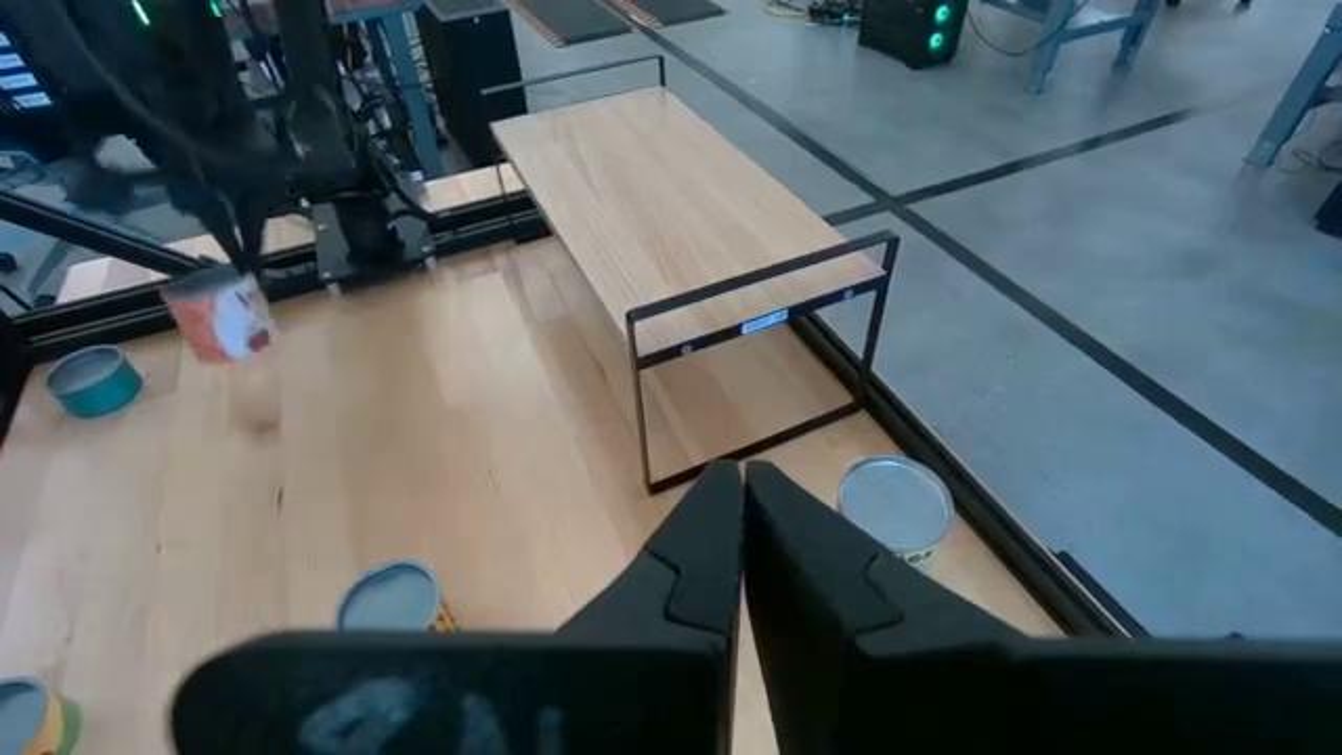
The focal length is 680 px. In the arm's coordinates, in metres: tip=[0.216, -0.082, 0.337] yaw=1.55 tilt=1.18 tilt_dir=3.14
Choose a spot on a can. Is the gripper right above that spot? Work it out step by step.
Can: at (393, 598)
Where the gripper would land: below the picture
Error right in the picture ~ -0.201 m
Error up in the picture ~ 0.147 m
Picture right, in the arm's axes = (cos(yaw), sin(yaw)) = (cos(1.55), sin(1.55)) = (0.021, 1.000)
Picture up, in the arm's axes = (-sin(yaw), cos(yaw)) = (-1.000, 0.021)
Move = error right * picture right + error up * picture up = -0.201 * (0.021, 1.000) + 0.147 * (-1.000, 0.021) = (-0.151, -0.198) m
Goal = tip + move = (0.216, -0.082) + (-0.151, -0.198) = (0.065, -0.280) m
Length of the move = sqrt((-0.151)**2 + (-0.198)**2) = 0.249 m
Lined up (within 0.02 m)? 0.249 >= 0.02, so no
